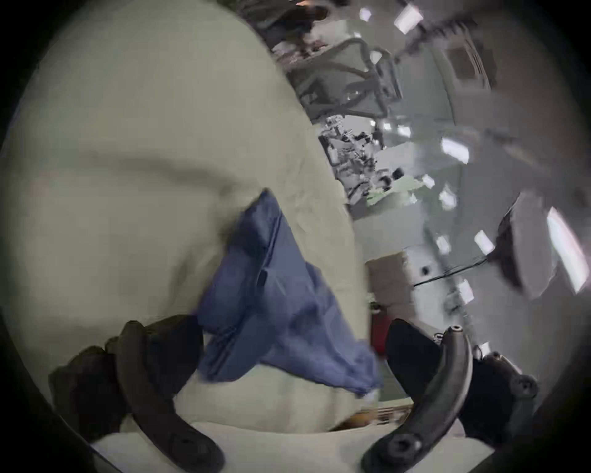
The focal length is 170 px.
### In this picture, how far from the camera is the spot at pixel (170, 244)? No need to be exact.
About 0.08 m.

### Depth order question: does the spot at pixel (251, 109) come after the spot at pixel (170, 271) going away from the camera?
Yes.

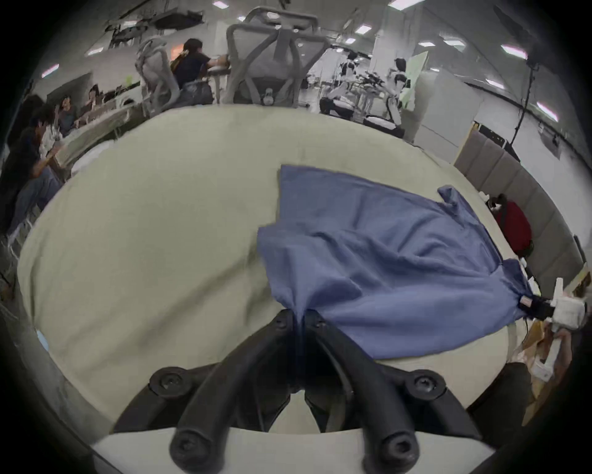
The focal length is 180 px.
### In this picture, how far from the camera is the spot at pixel (287, 334)? No need to be exact.
About 0.08 m.

### Depth order question: does the spot at pixel (381, 102) come after the spot at pixel (319, 321) going away from the camera?
Yes.

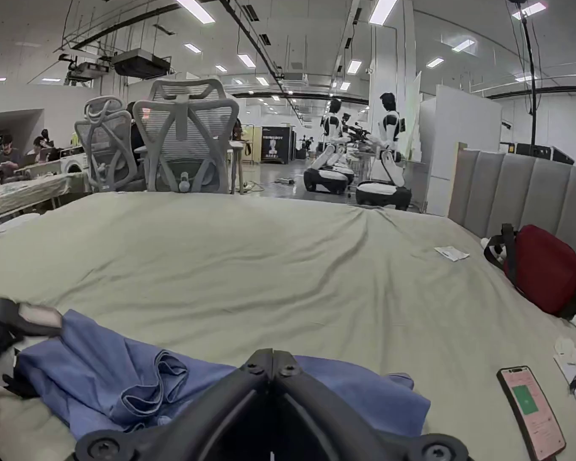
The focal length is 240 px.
### In this picture, how far from the camera is the spot at pixel (452, 295)? No need to be exact.
About 0.40 m.

### Depth order question: does the spot at pixel (153, 326) come after the spot at pixel (455, 85) going away from the camera?
No.

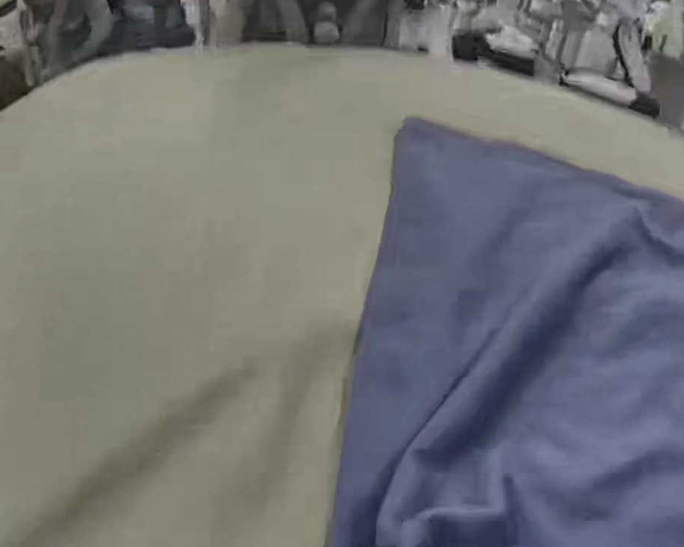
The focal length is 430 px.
### In this picture, how far from the camera is the spot at pixel (486, 494)? No need to be exact.
About 0.13 m.

### Depth order question: does the spot at pixel (223, 160) come after the spot at pixel (588, 509) going away from the camera?
Yes.

